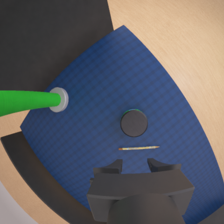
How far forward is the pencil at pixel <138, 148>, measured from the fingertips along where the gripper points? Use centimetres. Around 21.3 centimetres
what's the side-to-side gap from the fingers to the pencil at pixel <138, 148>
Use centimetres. Right by 2.5 centimetres
